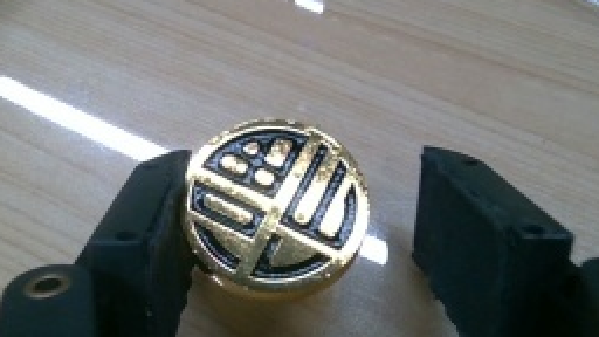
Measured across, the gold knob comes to 3.0 centimeters.
